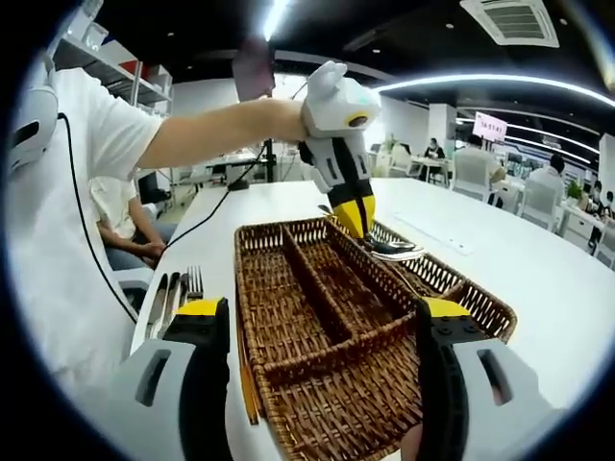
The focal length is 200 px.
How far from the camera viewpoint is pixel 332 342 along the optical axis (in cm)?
18.3

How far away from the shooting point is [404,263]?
0.999 feet

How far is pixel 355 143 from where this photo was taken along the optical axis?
0.240 m

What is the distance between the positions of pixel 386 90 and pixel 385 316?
17.904 ft

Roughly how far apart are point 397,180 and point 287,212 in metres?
0.774

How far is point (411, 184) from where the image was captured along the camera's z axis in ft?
3.279

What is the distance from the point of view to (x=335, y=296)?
25.2 centimetres

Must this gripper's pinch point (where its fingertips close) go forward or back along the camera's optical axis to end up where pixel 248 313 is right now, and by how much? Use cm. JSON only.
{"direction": "forward", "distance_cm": 3.7}

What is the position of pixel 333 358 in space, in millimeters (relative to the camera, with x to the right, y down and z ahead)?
(14, 119, 139)

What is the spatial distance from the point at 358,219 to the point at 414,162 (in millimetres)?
3548

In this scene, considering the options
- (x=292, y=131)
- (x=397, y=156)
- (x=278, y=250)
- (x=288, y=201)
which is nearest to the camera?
(x=292, y=131)

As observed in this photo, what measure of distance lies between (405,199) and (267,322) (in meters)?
0.689

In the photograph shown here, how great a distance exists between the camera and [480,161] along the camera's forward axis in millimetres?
1389

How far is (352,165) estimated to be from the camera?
23.7 cm

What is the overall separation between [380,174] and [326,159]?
3899 millimetres

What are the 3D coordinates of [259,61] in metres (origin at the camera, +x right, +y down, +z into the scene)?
(-0.265, -0.715, 0.716)

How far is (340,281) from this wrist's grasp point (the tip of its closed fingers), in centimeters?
15.9

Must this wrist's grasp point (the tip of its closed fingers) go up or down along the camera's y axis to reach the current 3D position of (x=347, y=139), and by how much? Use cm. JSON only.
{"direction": "up", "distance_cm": 15.0}

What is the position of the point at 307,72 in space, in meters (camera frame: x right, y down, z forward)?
(-0.211, -2.945, 3.416)

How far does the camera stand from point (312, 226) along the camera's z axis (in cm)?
37.8

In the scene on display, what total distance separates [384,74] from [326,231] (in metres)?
4.574

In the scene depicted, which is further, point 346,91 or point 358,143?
point 358,143

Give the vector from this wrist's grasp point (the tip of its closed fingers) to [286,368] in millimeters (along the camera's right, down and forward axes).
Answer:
(-35, 61, -5)

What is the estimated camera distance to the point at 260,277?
283mm

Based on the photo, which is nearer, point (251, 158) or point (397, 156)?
point (251, 158)

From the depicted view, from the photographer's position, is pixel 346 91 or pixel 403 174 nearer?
pixel 346 91

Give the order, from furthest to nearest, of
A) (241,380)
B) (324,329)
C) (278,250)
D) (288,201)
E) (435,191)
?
(435,191), (288,201), (278,250), (324,329), (241,380)
